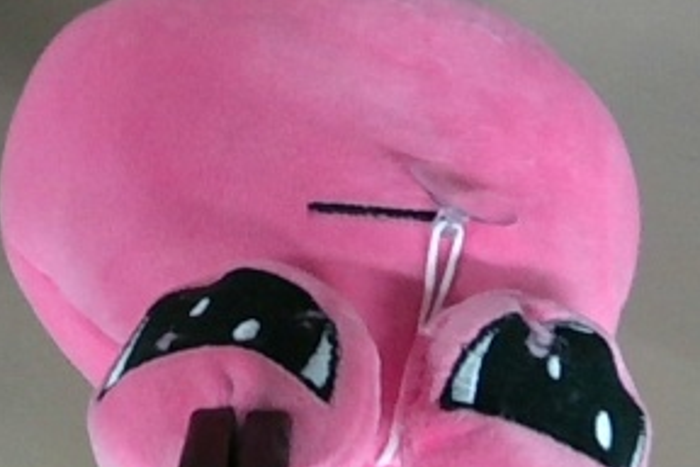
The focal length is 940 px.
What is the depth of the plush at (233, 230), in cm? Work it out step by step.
True size ≈ 14.5 cm
Endpoints: (0, 184), (620, 308)
Size in pixels = √((620 - 0)² + (308 - 184)²) = 632 px
Distance = focal length × true size / size in pixels = 940 × 14.5 / 632 = 21.6 cm
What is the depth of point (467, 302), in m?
0.19
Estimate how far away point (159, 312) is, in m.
0.17
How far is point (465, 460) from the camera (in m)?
0.16
